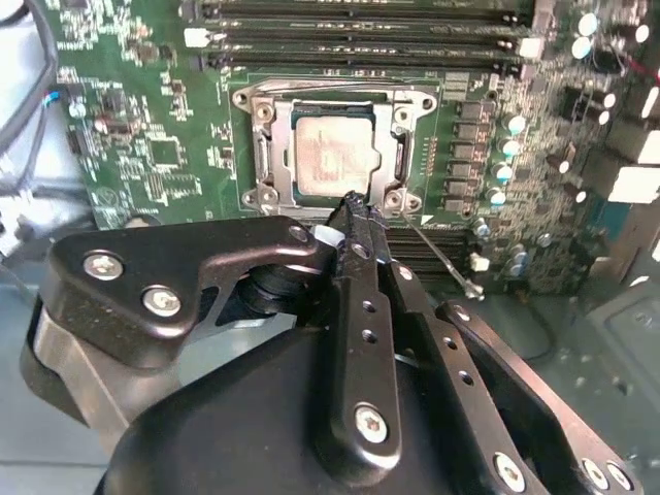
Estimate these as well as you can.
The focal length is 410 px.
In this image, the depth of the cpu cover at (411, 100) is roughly 20.3 cm.
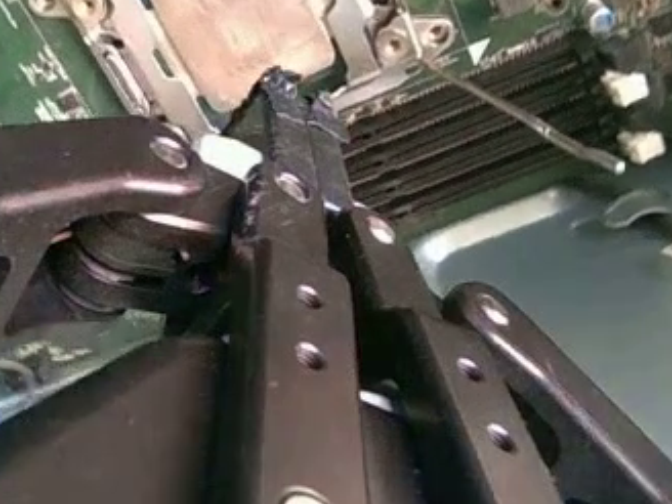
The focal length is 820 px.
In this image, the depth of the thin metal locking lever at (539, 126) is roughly 24.2 cm.
